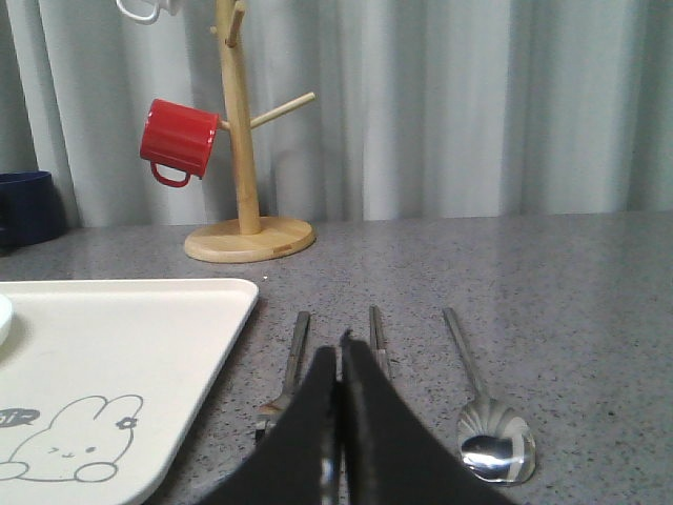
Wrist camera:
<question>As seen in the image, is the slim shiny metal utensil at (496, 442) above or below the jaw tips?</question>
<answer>below</answer>
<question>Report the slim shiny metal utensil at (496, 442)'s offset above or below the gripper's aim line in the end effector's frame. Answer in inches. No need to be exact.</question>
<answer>4 in down</answer>
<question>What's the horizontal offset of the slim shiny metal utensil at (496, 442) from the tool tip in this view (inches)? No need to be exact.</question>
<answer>3 in right</answer>
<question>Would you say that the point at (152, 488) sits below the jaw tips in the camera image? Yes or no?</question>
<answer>yes</answer>
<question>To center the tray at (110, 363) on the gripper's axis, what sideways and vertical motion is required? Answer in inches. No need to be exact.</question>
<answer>6 in left; 5 in down</answer>
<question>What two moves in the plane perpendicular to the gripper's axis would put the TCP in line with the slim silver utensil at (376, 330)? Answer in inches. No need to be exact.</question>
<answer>1 in right; 5 in down</answer>
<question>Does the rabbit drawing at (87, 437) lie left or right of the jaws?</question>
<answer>left</answer>
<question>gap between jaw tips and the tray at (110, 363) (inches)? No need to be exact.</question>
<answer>about 11 in</answer>
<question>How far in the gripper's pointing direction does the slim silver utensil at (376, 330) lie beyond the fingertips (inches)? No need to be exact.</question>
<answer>about 9 in</answer>
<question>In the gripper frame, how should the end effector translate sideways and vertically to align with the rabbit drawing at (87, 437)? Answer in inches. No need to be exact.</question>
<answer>5 in left; 5 in down</answer>
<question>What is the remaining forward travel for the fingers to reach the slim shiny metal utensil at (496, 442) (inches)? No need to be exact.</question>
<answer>about 4 in</answer>
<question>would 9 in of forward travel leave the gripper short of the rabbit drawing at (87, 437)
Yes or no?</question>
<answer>no</answer>
